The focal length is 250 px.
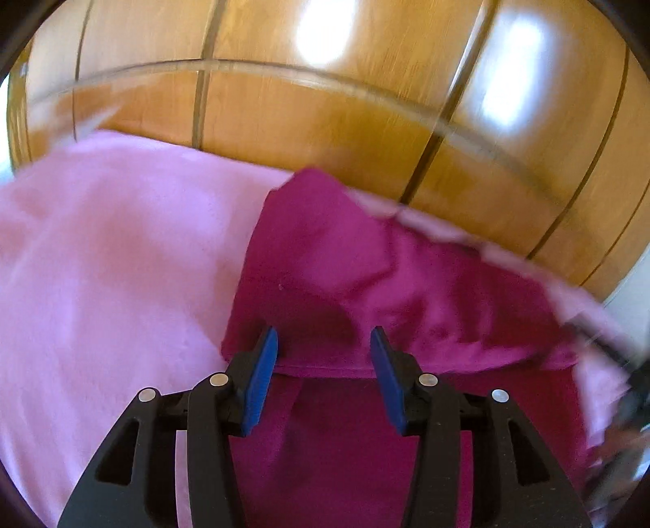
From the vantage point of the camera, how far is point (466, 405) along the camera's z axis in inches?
2.57

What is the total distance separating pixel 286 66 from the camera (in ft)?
0.872

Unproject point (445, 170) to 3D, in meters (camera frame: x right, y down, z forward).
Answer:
(0.200, -0.166, 0.362)

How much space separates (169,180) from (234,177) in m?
0.079

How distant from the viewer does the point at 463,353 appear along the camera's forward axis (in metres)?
0.161

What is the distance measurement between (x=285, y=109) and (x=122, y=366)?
0.366 meters

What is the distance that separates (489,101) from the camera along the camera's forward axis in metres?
0.267

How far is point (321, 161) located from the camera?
369 mm

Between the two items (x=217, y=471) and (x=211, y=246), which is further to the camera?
(x=211, y=246)

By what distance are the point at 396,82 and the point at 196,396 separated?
15.75 inches

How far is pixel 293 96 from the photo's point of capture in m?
0.299

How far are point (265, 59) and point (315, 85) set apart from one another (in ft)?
0.283

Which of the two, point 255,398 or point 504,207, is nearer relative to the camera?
point 255,398

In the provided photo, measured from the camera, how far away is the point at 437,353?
0.519ft

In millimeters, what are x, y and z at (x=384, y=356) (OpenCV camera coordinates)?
(24, 36, 97)

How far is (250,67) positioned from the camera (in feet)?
0.862

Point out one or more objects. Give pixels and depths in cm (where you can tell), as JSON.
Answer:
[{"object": "wooden panel wall", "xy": [325, 122], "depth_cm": 32.7}, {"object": "pink bed cover", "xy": [114, 284], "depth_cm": 12.3}, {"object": "magenta cloth", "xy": [366, 284]}]

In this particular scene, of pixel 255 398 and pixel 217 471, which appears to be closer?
pixel 217 471
